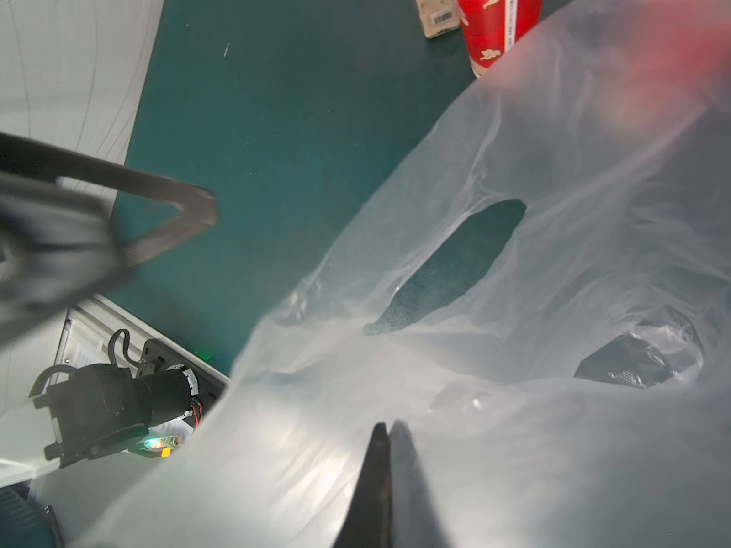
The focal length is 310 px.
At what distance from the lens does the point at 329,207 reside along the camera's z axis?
38.9cm

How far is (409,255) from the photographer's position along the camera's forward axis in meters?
0.34

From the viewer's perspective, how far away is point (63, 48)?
0.47 metres

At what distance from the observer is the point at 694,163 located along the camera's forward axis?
0.802ft

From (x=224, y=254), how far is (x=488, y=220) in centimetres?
36.2

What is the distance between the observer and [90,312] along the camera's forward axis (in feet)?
1.88

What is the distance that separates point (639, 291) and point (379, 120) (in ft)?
1.02

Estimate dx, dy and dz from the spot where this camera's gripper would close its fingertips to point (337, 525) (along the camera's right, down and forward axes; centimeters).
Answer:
(-3.8, 22.0, 26.5)

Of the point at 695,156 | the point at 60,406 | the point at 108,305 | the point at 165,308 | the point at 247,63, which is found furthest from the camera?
the point at 108,305

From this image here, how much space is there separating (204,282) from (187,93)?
28.6cm

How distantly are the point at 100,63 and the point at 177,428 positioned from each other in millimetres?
541

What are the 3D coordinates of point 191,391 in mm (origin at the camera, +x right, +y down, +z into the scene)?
(-241, 153, 448)

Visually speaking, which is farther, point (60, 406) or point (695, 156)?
point (60, 406)

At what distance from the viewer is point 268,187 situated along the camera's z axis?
0.43 meters

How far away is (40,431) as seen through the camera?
309 millimetres

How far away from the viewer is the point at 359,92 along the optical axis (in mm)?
379

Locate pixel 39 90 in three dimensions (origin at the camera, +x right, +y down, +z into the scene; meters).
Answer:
(-0.465, -0.245, 0.463)

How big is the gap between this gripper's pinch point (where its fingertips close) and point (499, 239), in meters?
0.26

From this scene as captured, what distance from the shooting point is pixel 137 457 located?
0.51m

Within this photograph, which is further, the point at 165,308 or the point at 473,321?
the point at 165,308

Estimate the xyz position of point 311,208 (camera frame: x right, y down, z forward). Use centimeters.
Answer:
(-6.8, -7.9, 39.9)

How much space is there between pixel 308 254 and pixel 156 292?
11.33 inches

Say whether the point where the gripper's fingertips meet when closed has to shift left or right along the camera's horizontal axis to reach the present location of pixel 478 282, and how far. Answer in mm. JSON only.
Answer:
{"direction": "right", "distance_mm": 111}

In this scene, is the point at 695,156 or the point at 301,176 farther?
the point at 301,176

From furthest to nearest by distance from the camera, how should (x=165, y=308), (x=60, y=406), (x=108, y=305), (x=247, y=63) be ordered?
(x=108, y=305) → (x=165, y=308) → (x=247, y=63) → (x=60, y=406)

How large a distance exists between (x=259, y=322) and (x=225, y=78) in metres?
0.34

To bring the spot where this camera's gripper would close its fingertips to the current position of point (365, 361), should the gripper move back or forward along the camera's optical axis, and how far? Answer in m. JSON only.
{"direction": "forward", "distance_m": 0.262}
